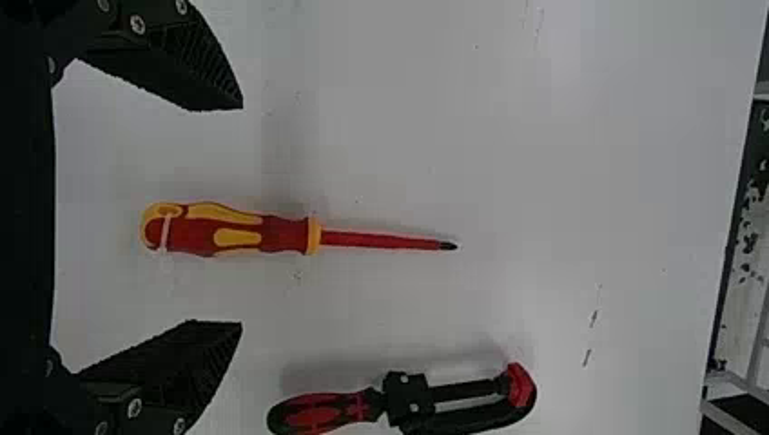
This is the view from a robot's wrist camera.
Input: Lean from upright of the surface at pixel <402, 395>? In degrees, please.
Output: 20°
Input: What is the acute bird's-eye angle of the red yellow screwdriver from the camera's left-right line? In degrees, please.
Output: 4°
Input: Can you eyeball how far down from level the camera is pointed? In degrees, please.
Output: 72°
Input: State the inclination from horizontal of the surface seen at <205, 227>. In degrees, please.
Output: 19°
